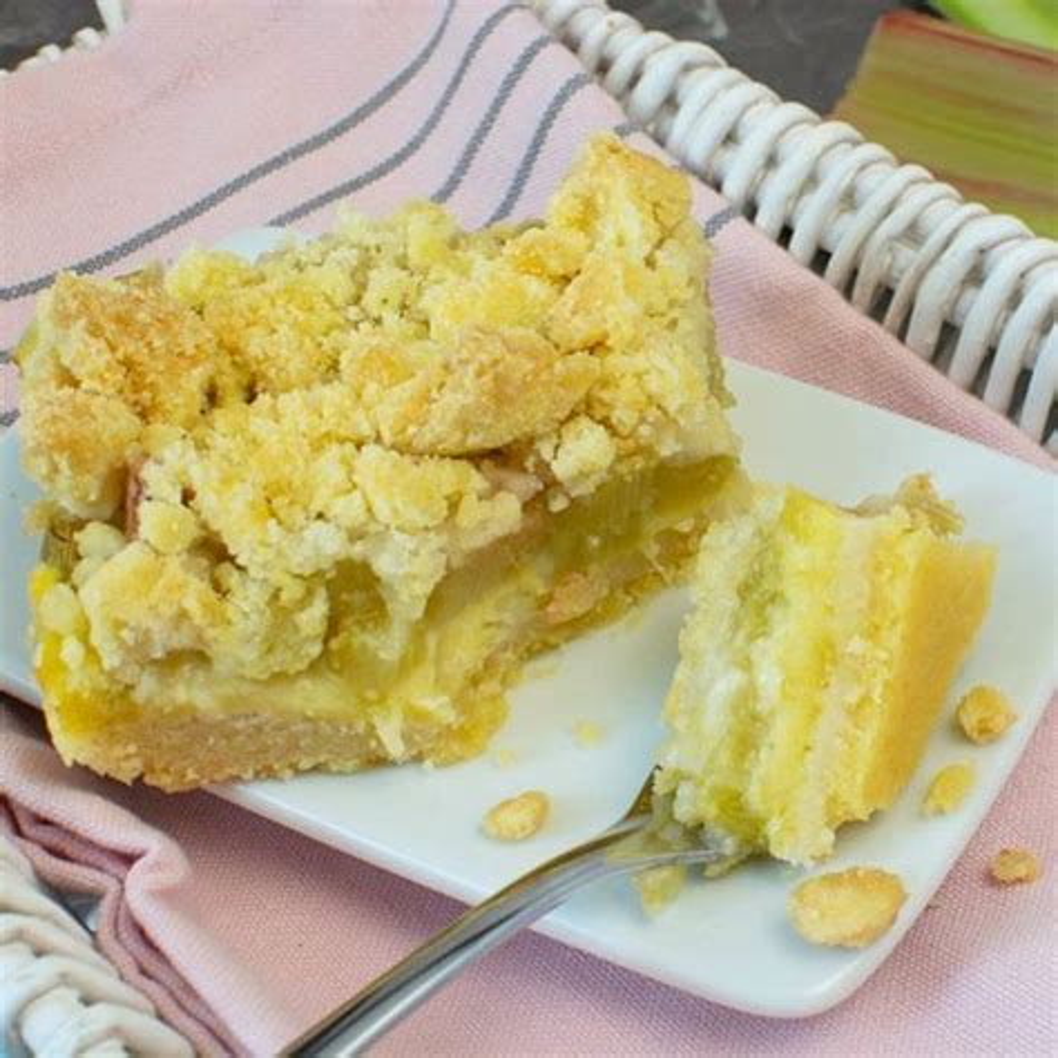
**Question:** Quick one: pixel (228, 92) nearer the lens than pixel (786, 659)? True or false?
**Answer:** false

**Question:** What's the camera's distance to the cake crumb on plate at (847, 907), in inches? A rough figure will do. Leave out the unit.
**Answer:** 14

**Question:** Pixel (465, 172) closer than 38 inches to the lens? True or false?
**Answer:** true

**Question:** Tell me the distance between the cake crumb on plate at (847, 907) and pixel (443, 103). In inches, please. A rough figure will do. Leave out the unit.
**Answer:** 8

**Question:** How far into the scene is pixel (443, 103), counting from the camera, in inches? A rough figure will do. Leave out the unit.
**Answer:** 19

